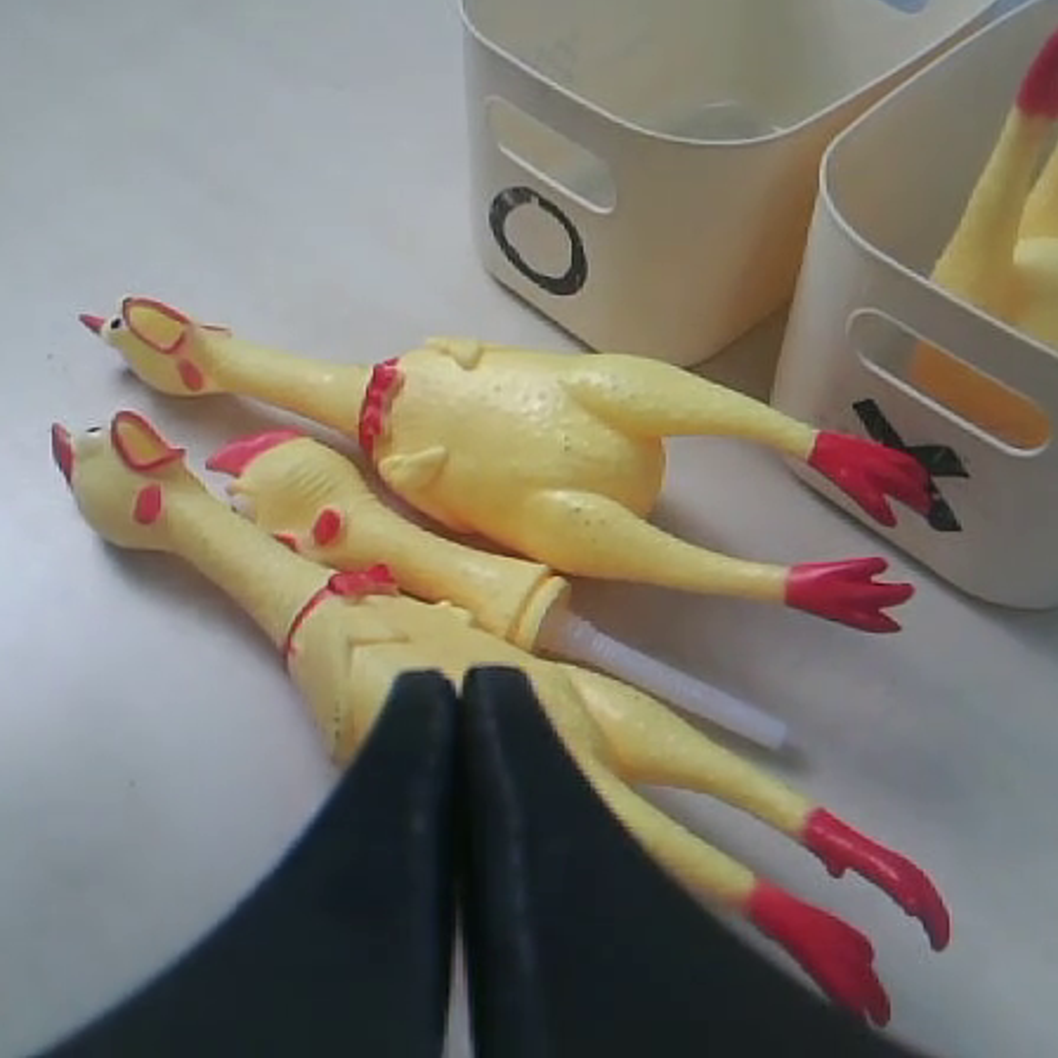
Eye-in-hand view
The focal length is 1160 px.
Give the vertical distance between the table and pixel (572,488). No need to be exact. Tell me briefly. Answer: Measured up from the table, pixel (572,488) is at 6cm.
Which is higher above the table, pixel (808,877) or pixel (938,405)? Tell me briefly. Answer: The one that's higher is pixel (938,405).
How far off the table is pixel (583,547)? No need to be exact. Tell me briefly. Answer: Pixel (583,547) is 5cm above the table.
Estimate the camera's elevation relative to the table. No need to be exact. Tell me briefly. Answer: The camera is 41cm above the table.
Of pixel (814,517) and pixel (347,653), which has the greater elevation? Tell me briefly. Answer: The one that's higher is pixel (347,653).
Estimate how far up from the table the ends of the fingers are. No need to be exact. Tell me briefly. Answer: The fingertips are 30cm off the table.
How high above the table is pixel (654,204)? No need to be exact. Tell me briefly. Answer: Pixel (654,204) is 11cm above the table.
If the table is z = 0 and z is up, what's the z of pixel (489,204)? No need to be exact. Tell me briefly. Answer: Measured up from the table, pixel (489,204) is at 6cm.
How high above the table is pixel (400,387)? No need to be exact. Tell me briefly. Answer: Pixel (400,387) is 6cm above the table.
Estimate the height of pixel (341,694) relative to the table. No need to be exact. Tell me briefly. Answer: Measured up from the table, pixel (341,694) is at 6cm.
